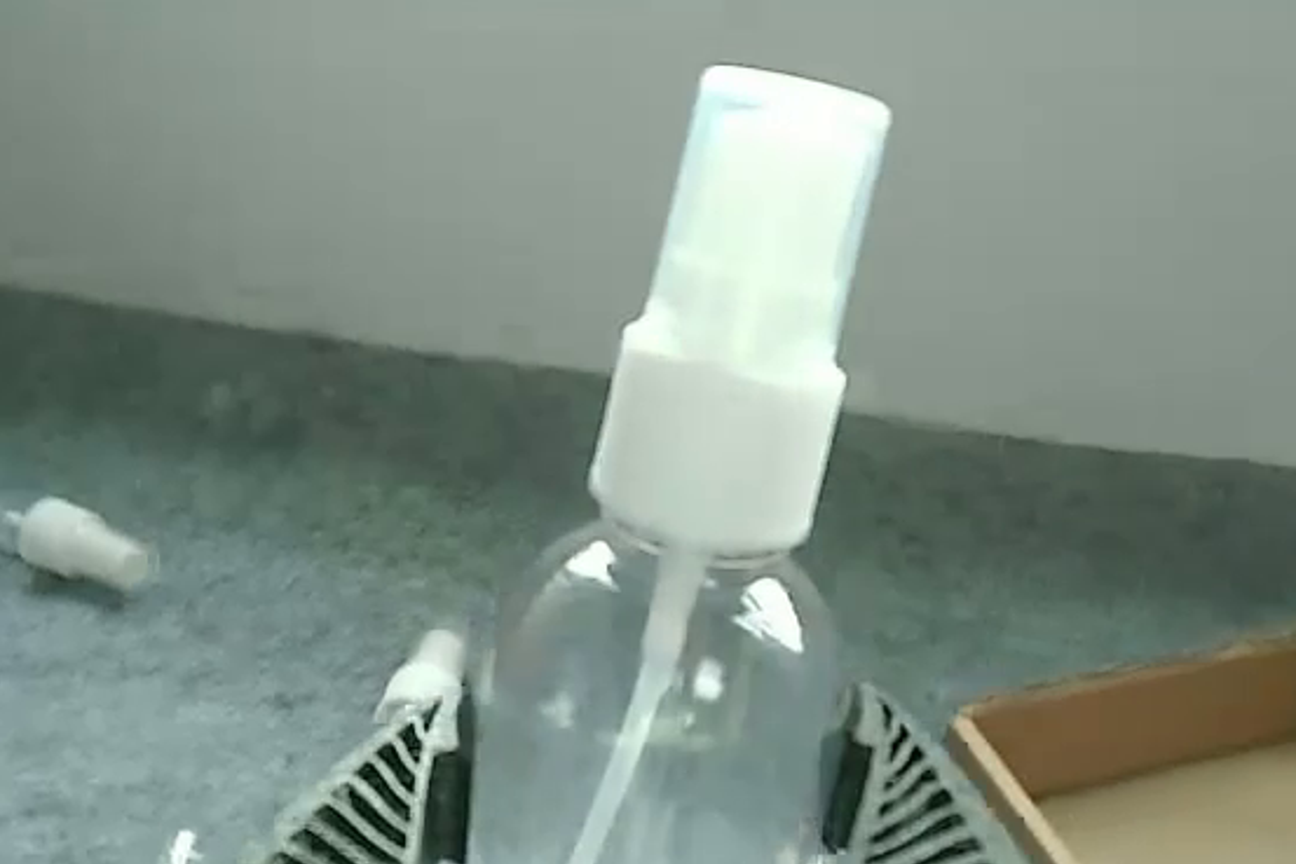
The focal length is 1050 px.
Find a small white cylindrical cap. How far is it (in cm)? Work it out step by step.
Location: (66, 539)
Opposite edges: (78, 576), (98, 516)
Apparent span = √((98 − 78)² + (576 − 516)²) = 63 px
Actual span ≈ 2.1 cm
Depth = focal length × actual span ÷ apparent span = 1050 × 2.1 ÷ 63 = 35.0 cm
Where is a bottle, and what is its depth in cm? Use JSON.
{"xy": [662, 682], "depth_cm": 10.9}
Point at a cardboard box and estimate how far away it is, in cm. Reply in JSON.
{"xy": [1182, 799], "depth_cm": 30.5}
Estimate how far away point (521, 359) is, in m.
0.508
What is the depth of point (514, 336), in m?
0.503
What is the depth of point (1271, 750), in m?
0.323
